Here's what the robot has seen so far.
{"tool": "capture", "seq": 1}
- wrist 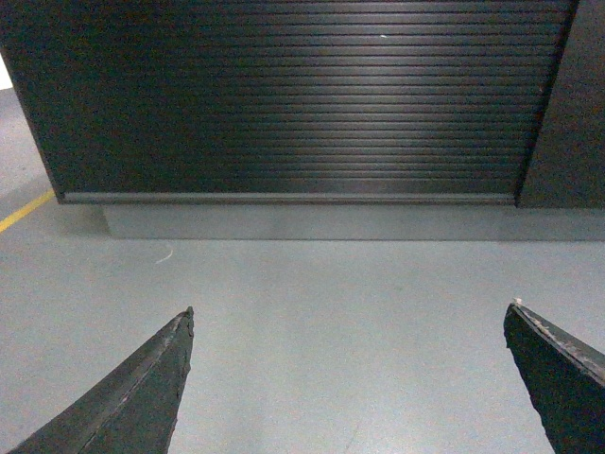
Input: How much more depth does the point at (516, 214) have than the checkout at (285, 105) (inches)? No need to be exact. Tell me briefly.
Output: 6 inches.
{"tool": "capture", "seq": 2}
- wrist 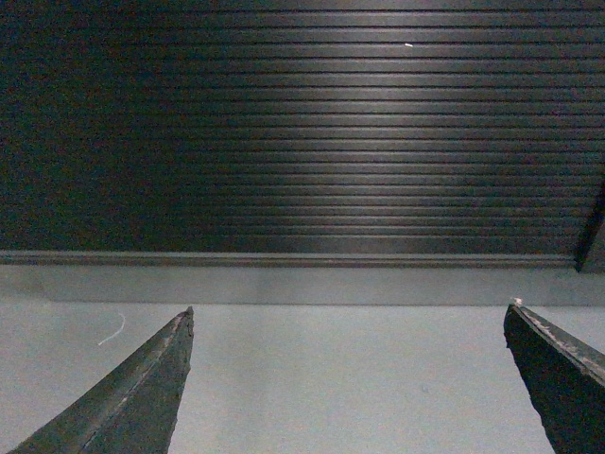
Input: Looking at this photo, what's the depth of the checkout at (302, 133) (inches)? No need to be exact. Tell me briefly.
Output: Close to 27 inches.
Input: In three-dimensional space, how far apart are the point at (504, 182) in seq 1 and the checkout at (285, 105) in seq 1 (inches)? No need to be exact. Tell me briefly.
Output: It comes to 25 inches.
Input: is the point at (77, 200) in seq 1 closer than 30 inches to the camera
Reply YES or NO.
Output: NO
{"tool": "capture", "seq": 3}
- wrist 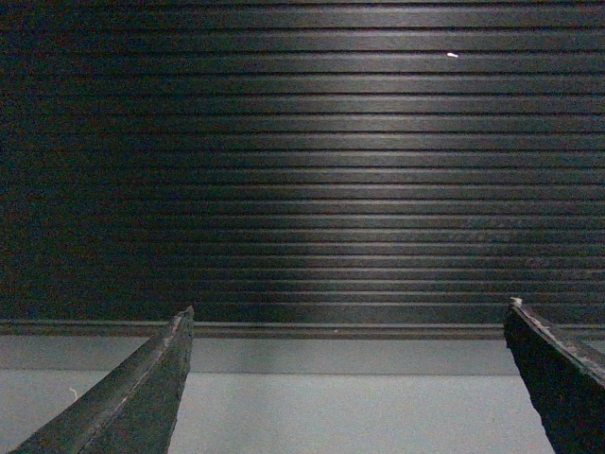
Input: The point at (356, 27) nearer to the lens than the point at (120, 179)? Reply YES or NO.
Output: YES
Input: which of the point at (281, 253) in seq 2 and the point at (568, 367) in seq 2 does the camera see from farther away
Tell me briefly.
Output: The point at (281, 253) in seq 2 is farther.
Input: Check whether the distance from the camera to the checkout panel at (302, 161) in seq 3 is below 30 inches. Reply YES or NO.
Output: YES
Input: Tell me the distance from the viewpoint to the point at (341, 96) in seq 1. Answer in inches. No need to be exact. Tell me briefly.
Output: 37 inches from the camera.
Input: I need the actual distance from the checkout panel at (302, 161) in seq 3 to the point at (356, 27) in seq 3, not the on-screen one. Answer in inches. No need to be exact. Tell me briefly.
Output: It's about 6 inches.
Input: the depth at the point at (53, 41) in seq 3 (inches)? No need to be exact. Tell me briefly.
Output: 16 inches from the camera.
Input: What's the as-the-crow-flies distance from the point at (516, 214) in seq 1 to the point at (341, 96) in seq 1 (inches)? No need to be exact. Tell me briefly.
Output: Around 25 inches.
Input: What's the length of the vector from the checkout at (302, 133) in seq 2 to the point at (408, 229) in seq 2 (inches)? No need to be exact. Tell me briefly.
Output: roughly 11 inches
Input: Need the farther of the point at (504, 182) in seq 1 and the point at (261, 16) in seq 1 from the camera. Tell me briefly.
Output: The point at (504, 182) in seq 1, I'd say.
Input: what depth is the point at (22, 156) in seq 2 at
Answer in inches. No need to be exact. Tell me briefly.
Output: It's 28 inches away.
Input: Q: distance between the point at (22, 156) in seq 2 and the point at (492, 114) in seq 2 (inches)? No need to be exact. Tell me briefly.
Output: It's about 34 inches.
